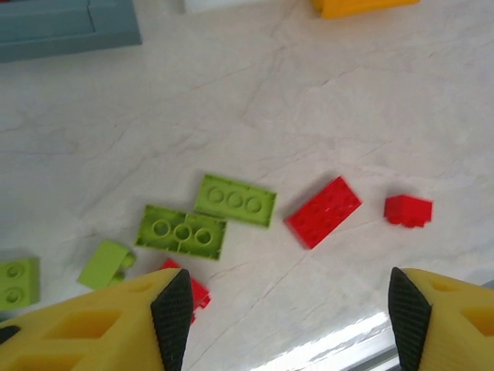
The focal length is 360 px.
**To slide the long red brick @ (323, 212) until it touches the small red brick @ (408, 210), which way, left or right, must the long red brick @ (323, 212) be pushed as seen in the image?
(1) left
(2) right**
(2) right

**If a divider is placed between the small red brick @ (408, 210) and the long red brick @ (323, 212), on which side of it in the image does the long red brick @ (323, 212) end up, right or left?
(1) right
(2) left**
(2) left

